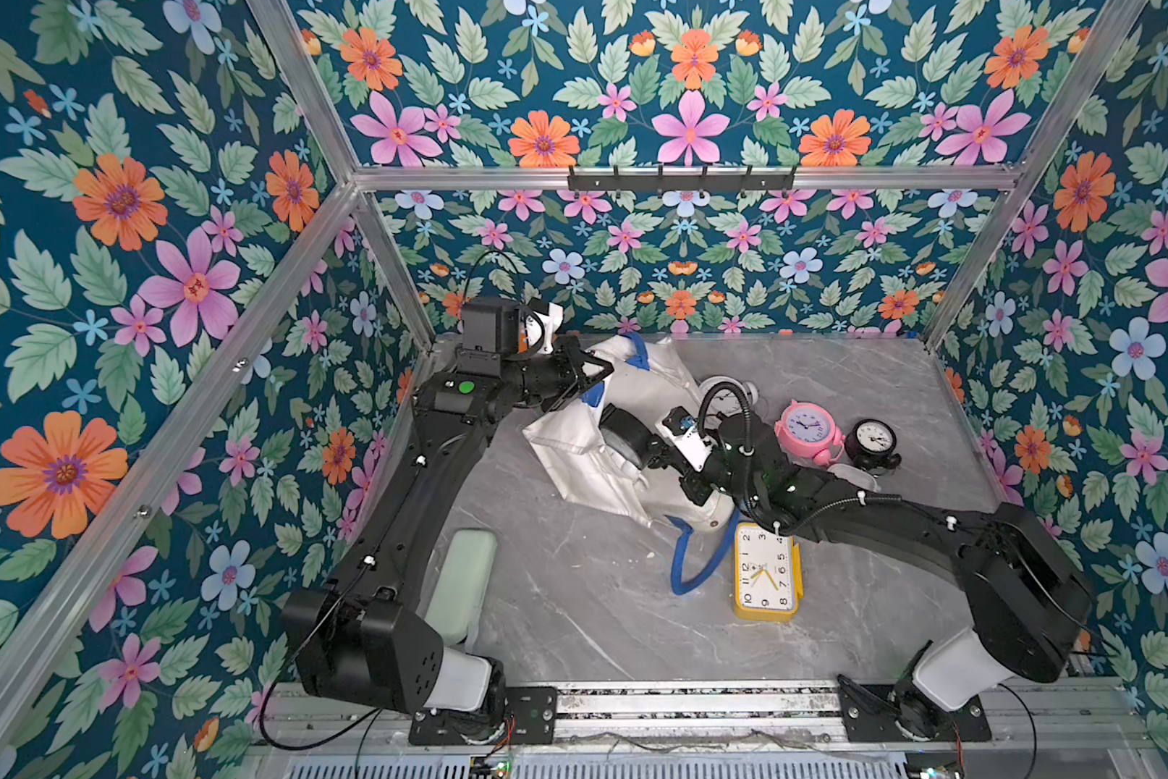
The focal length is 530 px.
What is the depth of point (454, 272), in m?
1.132
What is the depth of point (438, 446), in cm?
50.1
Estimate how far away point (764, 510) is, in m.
0.654
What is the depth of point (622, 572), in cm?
89.6
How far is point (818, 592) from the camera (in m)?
0.874
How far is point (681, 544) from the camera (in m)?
0.782
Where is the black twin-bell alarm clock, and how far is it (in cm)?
(867, 444), 100.7 cm
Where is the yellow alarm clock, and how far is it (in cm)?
(769, 573), 86.3 cm
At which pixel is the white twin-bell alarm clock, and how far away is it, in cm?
(718, 394), 66.5 cm
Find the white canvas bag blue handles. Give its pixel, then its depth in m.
(646, 372), 0.749 m
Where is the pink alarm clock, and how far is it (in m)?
(804, 428), 1.045 m
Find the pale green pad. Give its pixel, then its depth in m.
(460, 590), 0.847 m
